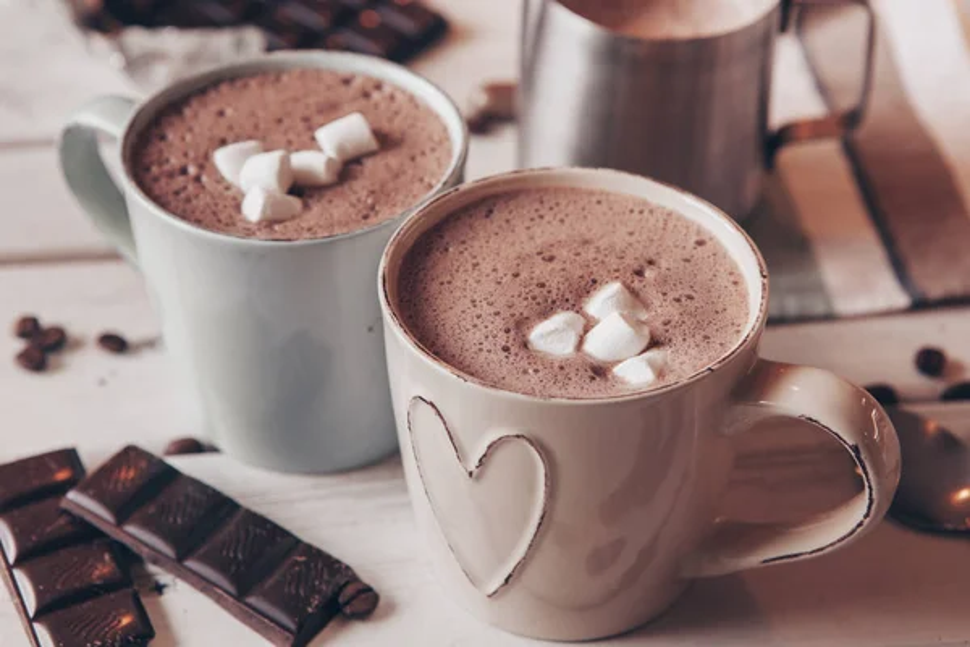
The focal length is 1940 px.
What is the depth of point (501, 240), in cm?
49.1
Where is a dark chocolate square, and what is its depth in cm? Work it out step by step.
Pixel: (180, 516)
Endpoints: (133, 536), (227, 497)
Apparent size = sqrt((227 - 133)^2 + (536 - 497)^2) = 102 px
Physical size ≈ 2.7 cm
Distance = focal length * physical size / apparent size = 1940 * 2.7 / 102 = 51.4 cm
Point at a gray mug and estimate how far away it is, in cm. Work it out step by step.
Pixel: (261, 295)
Endpoints: (154, 94), (354, 466)
Apparent size = sqrt((354 - 154)^2 + (466 - 94)^2) = 422 px
Physical size ≈ 11.2 cm
Distance = focal length * physical size / apparent size = 1940 * 11.2 / 422 = 51.5 cm
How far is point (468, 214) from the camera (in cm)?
49.8
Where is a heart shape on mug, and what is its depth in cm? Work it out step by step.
Pixel: (480, 495)
Endpoints: (419, 397), (519, 568)
Apparent size = sqrt((519 - 419)^2 + (568 - 397)^2) = 198 px
Physical size ≈ 4.7 cm
Distance = focal length * physical size / apparent size = 1940 * 4.7 / 198 = 46.1 cm
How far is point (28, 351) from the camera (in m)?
0.580
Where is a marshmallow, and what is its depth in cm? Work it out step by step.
Pixel: (616, 338)
Endpoints: (582, 348), (649, 329)
Apparent size = sqrt((649 - 582)^2 + (348 - 329)^2) = 70 px
Physical size ≈ 1.6 cm
Distance = focal length * physical size / apparent size = 1940 * 1.6 / 70 = 44.3 cm
